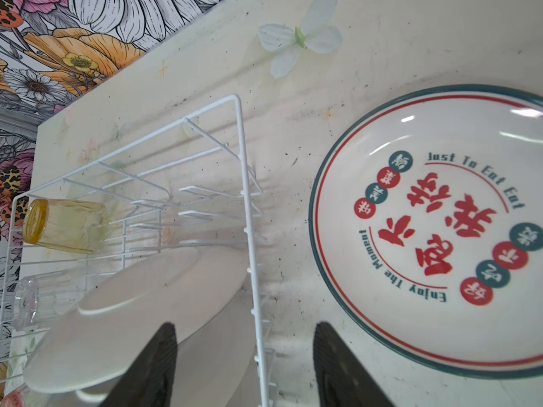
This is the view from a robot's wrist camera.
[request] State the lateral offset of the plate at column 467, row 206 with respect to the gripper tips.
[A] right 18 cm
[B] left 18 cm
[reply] A
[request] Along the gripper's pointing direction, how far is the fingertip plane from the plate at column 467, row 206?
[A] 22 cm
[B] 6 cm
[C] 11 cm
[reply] C
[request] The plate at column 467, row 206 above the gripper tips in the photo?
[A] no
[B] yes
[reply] B
